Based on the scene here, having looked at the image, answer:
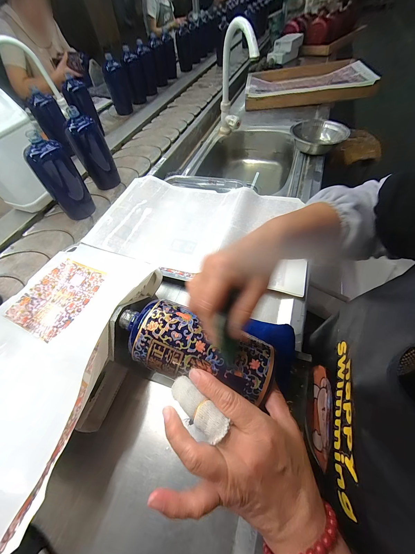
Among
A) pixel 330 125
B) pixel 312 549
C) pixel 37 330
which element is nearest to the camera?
pixel 312 549

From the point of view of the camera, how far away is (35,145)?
45.2 centimetres

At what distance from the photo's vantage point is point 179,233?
20.77 inches

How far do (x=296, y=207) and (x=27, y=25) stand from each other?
1924 mm

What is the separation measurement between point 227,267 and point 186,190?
496mm

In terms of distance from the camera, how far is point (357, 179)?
3.930 feet

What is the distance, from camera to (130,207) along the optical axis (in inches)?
22.26

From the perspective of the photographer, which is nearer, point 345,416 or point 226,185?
point 345,416

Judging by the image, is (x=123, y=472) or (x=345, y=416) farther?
(x=123, y=472)

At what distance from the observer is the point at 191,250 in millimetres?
482

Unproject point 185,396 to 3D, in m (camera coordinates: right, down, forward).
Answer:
(-0.021, 0.114, 0.204)

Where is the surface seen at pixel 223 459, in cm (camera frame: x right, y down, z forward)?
(1.3, 14.8, 17.3)

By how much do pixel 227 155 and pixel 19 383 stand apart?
93.2 cm

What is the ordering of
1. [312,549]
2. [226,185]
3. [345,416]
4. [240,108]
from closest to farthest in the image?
1. [312,549]
2. [345,416]
3. [226,185]
4. [240,108]

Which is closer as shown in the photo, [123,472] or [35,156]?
[123,472]

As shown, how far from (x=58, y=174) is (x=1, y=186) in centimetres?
15.3

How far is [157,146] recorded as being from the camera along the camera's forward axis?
777mm

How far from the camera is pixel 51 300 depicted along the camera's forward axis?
404 mm

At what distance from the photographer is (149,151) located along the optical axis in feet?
2.505

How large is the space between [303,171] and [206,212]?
0.325m

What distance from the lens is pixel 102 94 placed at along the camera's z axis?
1362mm

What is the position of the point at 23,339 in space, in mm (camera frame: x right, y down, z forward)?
(-305, 104, 355)

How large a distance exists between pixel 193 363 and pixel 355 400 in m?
0.142
